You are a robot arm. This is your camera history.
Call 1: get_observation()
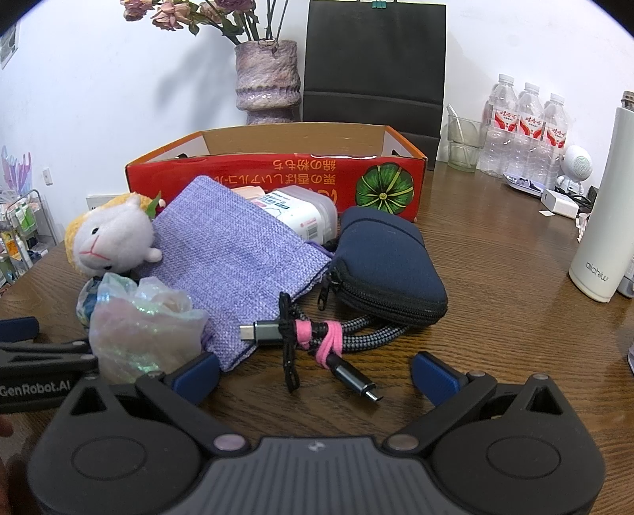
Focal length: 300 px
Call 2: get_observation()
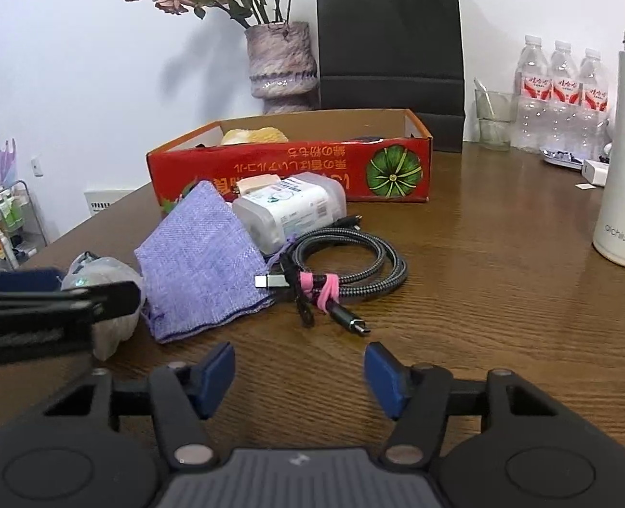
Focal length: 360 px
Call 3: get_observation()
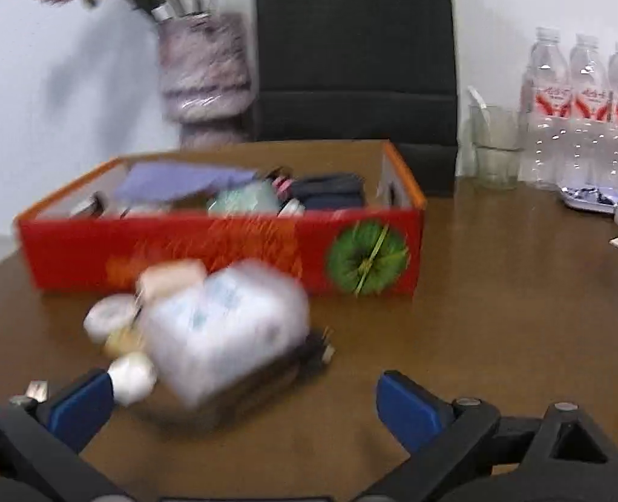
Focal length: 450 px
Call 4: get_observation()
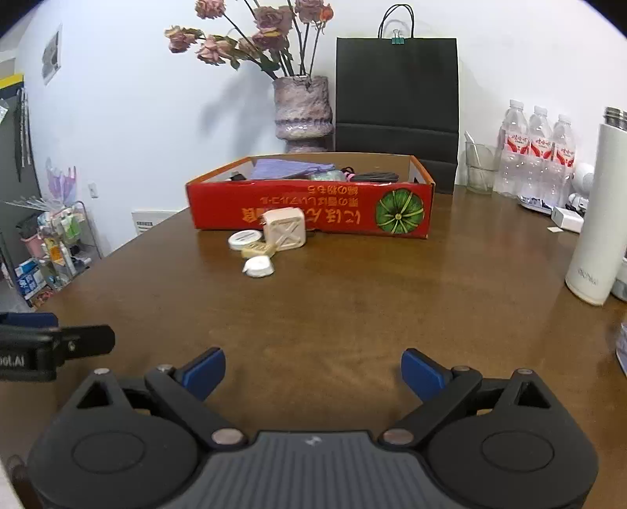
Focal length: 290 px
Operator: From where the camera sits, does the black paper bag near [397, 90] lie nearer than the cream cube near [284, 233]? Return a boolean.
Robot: false
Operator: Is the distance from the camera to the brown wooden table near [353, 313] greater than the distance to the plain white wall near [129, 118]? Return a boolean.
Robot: false
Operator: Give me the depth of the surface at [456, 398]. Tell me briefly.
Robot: The camera is 7 centimetres from the surface at [456, 398].
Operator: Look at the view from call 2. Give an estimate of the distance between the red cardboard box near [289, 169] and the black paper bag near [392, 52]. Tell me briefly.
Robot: About 33 centimetres apart.
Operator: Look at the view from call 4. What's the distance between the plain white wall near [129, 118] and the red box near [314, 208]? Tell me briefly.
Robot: Estimated: 105 centimetres.
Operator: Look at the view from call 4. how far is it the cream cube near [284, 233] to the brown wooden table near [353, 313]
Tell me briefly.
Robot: Around 13 centimetres, point to point.
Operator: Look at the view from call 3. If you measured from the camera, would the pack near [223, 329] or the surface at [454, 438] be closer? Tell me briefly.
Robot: The closer one is the surface at [454, 438].
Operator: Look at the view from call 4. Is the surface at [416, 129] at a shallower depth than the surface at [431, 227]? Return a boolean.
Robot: false
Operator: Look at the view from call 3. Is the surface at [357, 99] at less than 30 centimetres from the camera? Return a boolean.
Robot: false
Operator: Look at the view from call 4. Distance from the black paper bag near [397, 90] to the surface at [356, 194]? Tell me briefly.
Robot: My estimate is 32 centimetres.
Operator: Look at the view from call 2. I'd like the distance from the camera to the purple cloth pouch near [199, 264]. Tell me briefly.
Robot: About 27 centimetres.
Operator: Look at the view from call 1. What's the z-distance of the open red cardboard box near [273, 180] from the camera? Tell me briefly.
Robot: Depth: 28 centimetres.
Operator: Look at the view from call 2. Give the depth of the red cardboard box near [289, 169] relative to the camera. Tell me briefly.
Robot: 37 centimetres from the camera.
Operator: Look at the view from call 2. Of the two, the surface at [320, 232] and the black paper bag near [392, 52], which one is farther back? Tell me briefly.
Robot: That's the black paper bag near [392, 52].
